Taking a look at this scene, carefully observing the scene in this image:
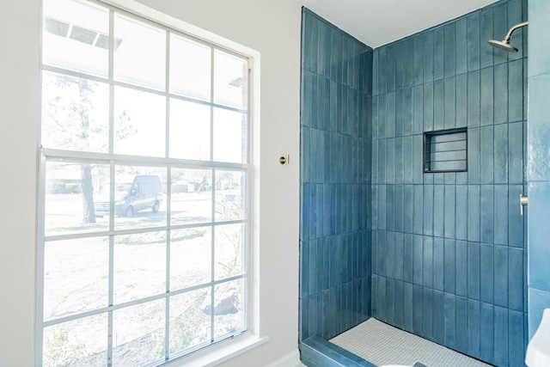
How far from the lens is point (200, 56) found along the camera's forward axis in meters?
1.62

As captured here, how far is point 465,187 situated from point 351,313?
1347mm

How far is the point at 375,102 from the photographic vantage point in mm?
2609

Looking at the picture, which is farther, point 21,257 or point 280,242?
point 280,242

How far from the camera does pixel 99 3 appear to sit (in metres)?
1.27

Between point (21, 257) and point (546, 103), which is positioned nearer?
point (21, 257)

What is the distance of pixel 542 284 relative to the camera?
1.31m

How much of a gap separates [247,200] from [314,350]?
1.12 m

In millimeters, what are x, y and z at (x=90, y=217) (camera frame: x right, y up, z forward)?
(-817, -152, 1255)

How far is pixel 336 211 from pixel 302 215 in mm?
368

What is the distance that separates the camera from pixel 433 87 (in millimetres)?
2256

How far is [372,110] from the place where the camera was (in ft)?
8.64

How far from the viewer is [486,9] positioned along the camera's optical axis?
6.55 feet

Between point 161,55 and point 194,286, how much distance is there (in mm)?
1250

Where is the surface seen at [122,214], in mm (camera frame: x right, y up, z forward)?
(-722, -146, 1339)

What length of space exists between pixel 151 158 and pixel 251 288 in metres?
1.01

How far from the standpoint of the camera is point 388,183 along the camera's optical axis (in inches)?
99.4

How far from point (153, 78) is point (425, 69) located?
207 centimetres

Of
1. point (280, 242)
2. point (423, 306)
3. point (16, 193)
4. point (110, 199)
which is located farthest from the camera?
point (423, 306)

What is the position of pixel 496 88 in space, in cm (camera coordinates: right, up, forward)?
(152, 65, 195)

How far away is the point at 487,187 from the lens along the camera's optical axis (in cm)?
198

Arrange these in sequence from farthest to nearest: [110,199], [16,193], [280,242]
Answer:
[280,242]
[110,199]
[16,193]
